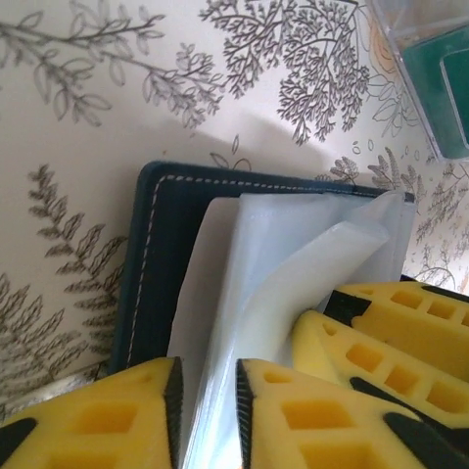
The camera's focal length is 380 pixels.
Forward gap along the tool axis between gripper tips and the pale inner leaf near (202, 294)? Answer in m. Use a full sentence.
The forward offset of the pale inner leaf near (202, 294) from the gripper's fingertips along the gripper's pointing direction is 0.014 m.
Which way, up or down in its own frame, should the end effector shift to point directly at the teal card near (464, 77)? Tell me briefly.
Move the gripper up.
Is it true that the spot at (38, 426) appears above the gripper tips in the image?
No.
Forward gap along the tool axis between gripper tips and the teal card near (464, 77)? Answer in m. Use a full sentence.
The forward offset of the teal card near (464, 77) from the gripper's fingertips along the gripper's pointing direction is 0.084 m.
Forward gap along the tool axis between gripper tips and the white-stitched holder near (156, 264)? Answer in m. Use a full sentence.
The forward offset of the white-stitched holder near (156, 264) from the gripper's fingertips along the gripper's pointing direction is 0.007 m.
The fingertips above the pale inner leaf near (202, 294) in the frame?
No.
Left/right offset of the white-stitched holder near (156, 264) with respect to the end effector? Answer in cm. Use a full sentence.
The TCP must translate sideways to align with the white-stitched holder near (156, 264), by 1.3 cm to the left.
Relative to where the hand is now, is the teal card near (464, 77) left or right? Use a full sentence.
To center on the teal card near (464, 77), the arm must translate right.
